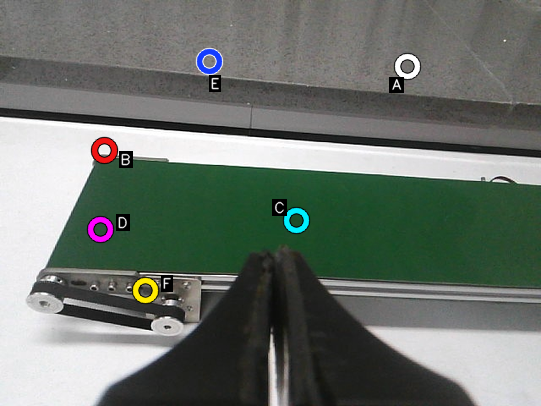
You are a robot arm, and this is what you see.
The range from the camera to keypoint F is 35.9 cm.
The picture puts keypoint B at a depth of 57.6 cm.
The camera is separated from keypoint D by 38.2 cm.
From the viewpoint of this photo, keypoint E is 60.4 cm away.
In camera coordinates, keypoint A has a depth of 66.5 cm.
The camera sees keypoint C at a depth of 41.5 cm.
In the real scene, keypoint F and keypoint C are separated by 15.5 cm, point to point.
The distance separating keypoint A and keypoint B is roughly 47.8 cm.
